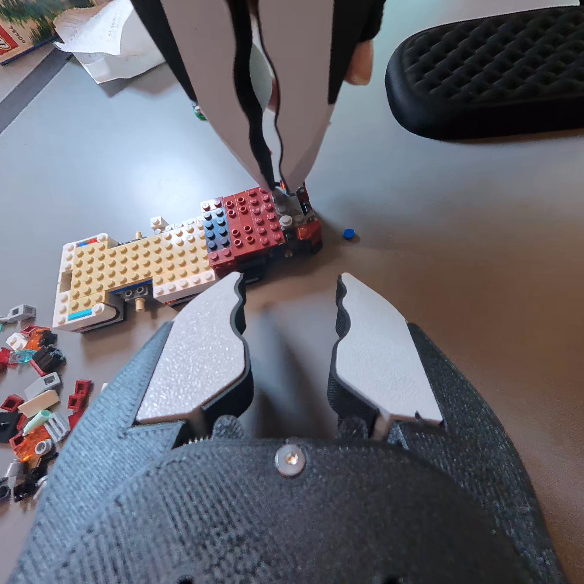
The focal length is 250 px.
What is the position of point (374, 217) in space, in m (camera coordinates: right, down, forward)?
(0.060, -0.054, 0.177)

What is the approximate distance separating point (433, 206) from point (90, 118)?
1.174 feet

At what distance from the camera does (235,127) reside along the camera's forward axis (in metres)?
0.121

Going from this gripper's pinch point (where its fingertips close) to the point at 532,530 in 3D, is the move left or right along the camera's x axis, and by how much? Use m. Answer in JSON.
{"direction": "right", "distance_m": 0.044}

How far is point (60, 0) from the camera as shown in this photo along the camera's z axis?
1.095 feet

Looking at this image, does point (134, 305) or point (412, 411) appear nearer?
point (412, 411)

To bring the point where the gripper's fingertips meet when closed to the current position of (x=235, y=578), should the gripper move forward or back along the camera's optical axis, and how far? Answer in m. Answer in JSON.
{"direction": "back", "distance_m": 0.108}

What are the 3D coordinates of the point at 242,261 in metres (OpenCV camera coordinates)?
(-0.031, -0.019, 0.154)

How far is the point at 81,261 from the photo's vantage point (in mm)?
170

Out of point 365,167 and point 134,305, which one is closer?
point 134,305

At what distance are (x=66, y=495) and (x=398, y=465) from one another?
0.065 metres

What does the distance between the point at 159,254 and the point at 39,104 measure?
31.8 cm

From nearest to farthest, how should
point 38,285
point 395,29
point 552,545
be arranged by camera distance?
point 552,545 → point 38,285 → point 395,29

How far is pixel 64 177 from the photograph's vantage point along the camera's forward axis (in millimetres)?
236

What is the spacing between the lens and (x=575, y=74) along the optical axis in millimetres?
175

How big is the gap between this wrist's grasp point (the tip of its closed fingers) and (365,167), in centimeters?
12.0

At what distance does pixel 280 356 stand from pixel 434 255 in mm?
119

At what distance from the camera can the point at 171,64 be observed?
0.347 feet

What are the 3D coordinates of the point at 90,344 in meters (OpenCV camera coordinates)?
(-0.137, 0.036, 0.167)

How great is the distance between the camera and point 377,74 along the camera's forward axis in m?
0.235

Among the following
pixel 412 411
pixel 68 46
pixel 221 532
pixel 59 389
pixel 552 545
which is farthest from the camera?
pixel 68 46

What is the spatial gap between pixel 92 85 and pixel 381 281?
40.4cm

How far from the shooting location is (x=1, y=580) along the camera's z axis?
124 millimetres

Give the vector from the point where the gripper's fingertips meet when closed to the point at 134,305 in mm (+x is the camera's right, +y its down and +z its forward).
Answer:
(-112, 18, 30)

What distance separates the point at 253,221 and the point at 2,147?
0.331 metres

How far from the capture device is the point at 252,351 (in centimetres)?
15.2

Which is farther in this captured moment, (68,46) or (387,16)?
(68,46)
